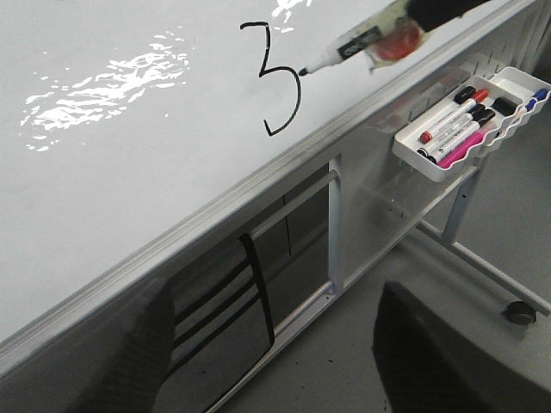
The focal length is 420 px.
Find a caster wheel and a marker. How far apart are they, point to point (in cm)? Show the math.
Caster wheel: at (518, 311), depth ≈ 105.7 cm
Marker: at (354, 48), depth ≈ 25.3 cm
Difference in the image plane ≈ 67.3 cm
Depth difference = 105.7 - 25.3 = 80.4 cm
Total distance = √(difference in the image plane² + depth difference²) = √(67.3² + 80.4²) = 104.8 cm
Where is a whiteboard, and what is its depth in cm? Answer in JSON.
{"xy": [128, 154], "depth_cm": 30.1}
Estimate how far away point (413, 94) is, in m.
0.456
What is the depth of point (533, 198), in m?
1.331
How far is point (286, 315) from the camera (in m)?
0.665
